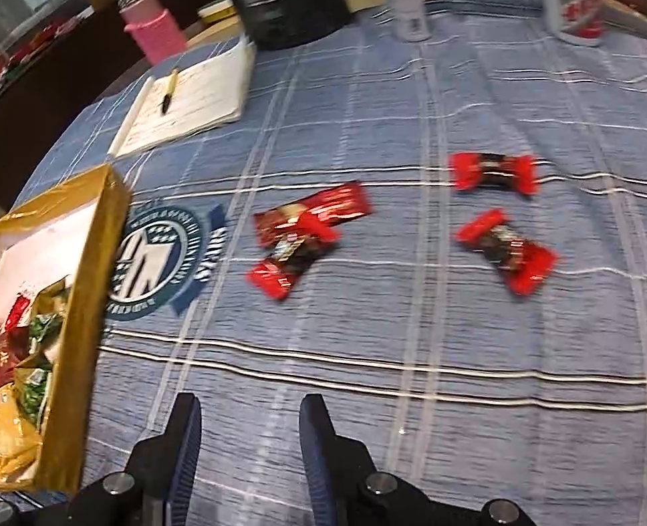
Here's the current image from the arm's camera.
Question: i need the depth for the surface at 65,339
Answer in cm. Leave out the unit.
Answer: 24.8

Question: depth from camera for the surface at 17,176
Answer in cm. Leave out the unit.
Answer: 113.8

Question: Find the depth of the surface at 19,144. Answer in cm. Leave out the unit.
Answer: 109.5

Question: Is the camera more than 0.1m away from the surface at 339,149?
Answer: Yep

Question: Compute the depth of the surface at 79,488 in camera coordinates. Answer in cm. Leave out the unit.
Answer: 21.4

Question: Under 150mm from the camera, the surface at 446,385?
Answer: Nope

